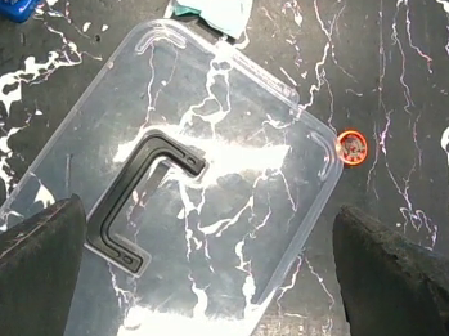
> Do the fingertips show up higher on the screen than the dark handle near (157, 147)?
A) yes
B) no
B)
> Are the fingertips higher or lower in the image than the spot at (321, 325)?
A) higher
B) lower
A)
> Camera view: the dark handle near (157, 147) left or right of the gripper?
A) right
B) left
B)
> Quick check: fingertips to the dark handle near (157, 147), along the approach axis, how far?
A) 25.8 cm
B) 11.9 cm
B)
